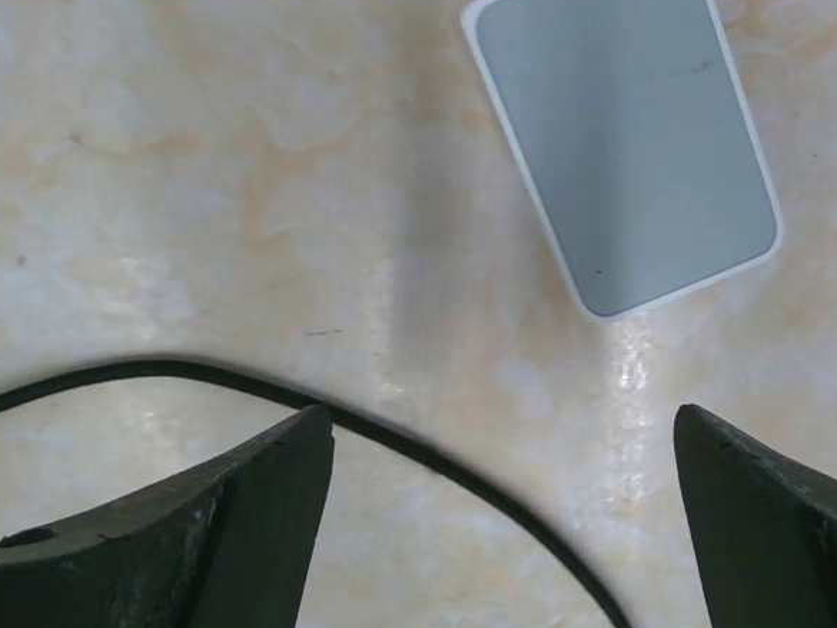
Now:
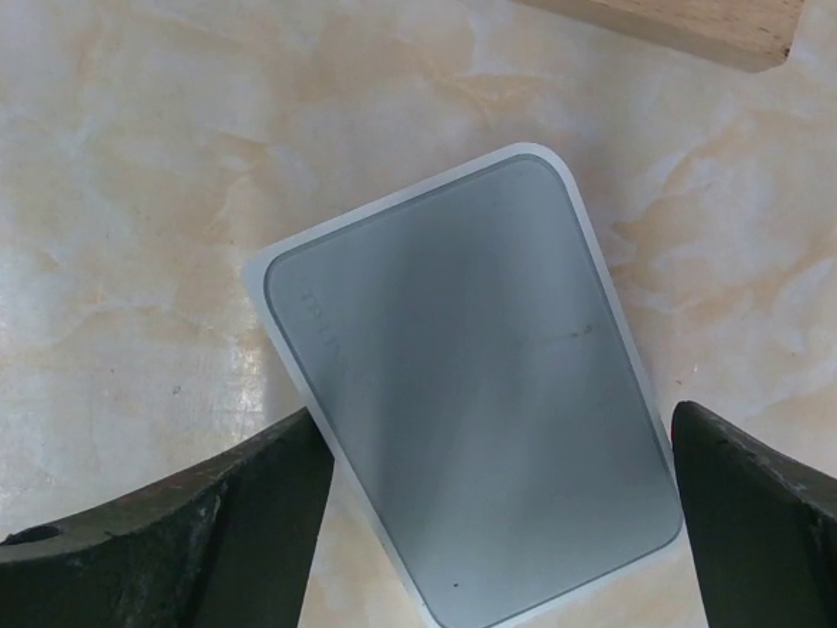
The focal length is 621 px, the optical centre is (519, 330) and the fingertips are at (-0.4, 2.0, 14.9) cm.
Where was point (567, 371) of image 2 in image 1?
[688, 99]
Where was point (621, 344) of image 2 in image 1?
[731, 83]
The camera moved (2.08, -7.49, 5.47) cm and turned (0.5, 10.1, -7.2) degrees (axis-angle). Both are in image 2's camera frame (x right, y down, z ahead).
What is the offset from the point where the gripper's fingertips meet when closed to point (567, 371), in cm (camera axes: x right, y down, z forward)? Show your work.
Match in image 1: (688, 99)
Lens distortion: small
With the camera's turn undone = (688, 99) rotated by (-0.5, -10.1, 7.2) degrees = (601, 128)
Parallax in y = 128 - 371 = -243 px
Pixels from centre = 128 - 330 = -202 px
Depth = (focal length * move down - pixels from centre * move ahead) / parallax = (621 * (-7.49) - (-202) * 5.47) / (-243) = (-4651.29 - (-1104.94)) / (-243) = -3546.35 / (-243) = 14.6 cm
Right of the camera = (x - centre x) * depth / focal length = (567 - 519) * 14.6 / 621 = 1.1 cm
Down from the camera = (y - centre y) * depth / focal length = (371 - 330) * 14.6 / 621 = 1.0 cm
Offset = (right, down, depth) - fingertips = (1.1, 1.0, 14.6) - (-0.4, 2.0, 14.9) = (1.5, -1.0, -0.3) cm
Between the fingers? maybe
